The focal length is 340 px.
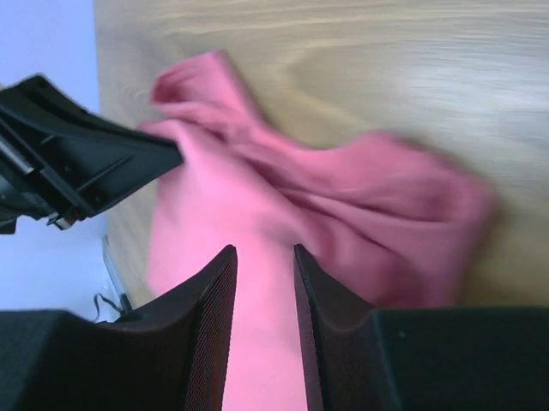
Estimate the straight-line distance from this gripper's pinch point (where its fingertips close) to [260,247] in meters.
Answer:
0.04

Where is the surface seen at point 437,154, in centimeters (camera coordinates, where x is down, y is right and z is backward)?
(-1.8, 5.5, -11.5)

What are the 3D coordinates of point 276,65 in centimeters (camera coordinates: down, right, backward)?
(-7.6, 0.0, -17.9)

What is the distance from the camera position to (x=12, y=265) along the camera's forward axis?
672 mm

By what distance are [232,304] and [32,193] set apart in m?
0.19

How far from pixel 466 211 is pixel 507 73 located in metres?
0.04

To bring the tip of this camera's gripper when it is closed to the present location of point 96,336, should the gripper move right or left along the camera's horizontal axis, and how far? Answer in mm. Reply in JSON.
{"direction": "left", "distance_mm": 17}

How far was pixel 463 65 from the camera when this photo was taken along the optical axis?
105 millimetres

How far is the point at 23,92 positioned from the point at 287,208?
0.20m

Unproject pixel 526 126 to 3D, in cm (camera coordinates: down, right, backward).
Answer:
(-2.3, 7.0, -9.4)

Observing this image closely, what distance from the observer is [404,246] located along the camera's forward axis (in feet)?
0.41

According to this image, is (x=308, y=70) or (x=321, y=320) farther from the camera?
(x=308, y=70)

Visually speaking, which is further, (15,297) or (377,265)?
(15,297)

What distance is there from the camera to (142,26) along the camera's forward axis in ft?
1.13

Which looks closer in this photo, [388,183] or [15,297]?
[388,183]

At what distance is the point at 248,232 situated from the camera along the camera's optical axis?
0.646ft

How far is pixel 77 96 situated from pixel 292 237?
1.964ft

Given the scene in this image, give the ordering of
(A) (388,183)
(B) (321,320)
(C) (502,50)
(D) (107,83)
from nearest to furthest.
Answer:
(B) (321,320) < (C) (502,50) < (A) (388,183) < (D) (107,83)

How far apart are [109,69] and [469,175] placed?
521 millimetres

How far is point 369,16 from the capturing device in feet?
0.42

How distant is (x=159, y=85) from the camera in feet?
0.88

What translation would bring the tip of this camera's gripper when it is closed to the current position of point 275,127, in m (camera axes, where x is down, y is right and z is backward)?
(-0.064, 0.005, -0.038)

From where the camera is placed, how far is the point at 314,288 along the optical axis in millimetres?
93

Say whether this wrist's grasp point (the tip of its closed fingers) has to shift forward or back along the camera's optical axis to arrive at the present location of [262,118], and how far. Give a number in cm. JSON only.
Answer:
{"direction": "forward", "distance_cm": 4.7}

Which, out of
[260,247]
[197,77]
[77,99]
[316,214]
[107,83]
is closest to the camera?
[316,214]

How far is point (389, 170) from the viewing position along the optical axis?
0.13m

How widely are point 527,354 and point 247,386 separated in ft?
0.70
